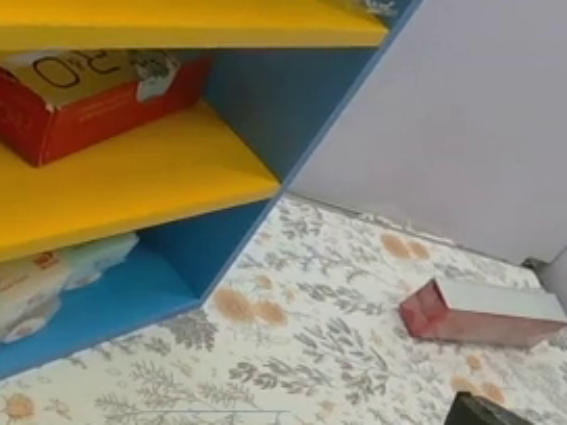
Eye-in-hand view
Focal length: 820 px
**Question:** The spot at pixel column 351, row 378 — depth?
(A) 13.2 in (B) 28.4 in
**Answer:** B

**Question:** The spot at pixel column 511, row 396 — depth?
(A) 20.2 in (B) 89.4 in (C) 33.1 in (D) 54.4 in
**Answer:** C

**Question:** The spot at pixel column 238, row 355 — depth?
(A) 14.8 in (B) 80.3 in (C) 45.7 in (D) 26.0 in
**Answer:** D

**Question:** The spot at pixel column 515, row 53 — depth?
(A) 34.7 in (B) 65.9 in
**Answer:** A

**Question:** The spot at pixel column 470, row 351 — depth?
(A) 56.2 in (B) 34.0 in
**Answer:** B

